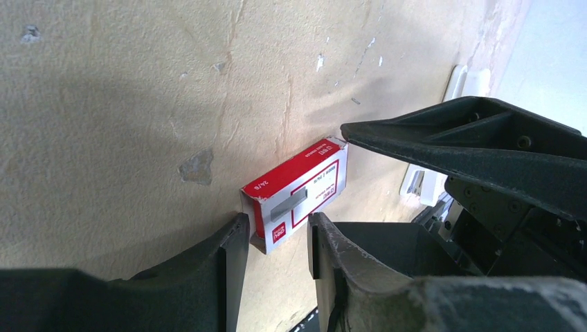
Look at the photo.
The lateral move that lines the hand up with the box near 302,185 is 1 cm to the right.
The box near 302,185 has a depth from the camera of 16 cm.
